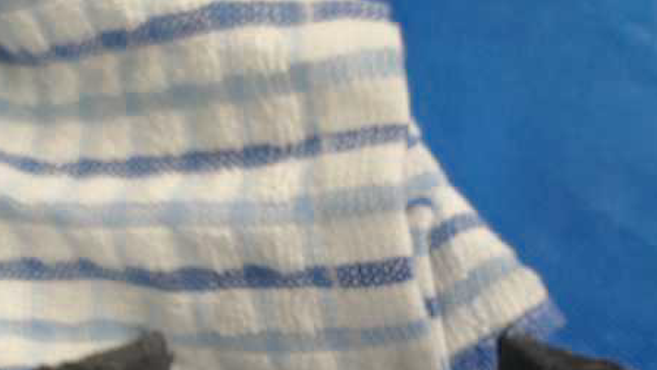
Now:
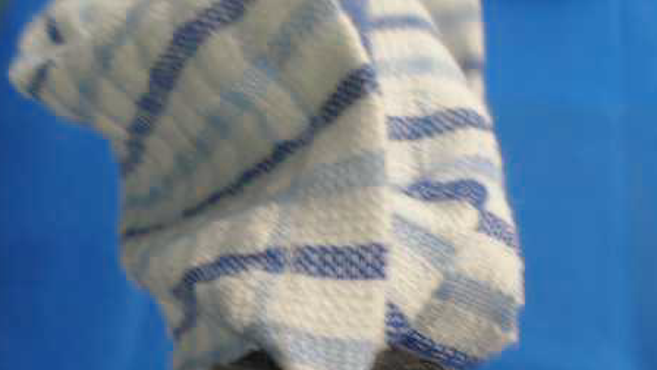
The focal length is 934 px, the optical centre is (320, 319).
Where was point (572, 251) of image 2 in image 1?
out of view
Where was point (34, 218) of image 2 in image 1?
out of view
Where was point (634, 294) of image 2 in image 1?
out of view
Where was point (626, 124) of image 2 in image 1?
out of view
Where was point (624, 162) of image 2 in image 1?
out of view
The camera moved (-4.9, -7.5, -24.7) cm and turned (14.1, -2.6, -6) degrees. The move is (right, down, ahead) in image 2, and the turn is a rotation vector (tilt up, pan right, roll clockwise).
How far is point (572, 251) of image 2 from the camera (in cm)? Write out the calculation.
Match in image 1: out of view, so can't triangulate
Depth ≈ 54.3 cm
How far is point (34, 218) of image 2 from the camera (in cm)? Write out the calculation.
Match in image 1: out of view, so can't triangulate
Depth ≈ 57.0 cm
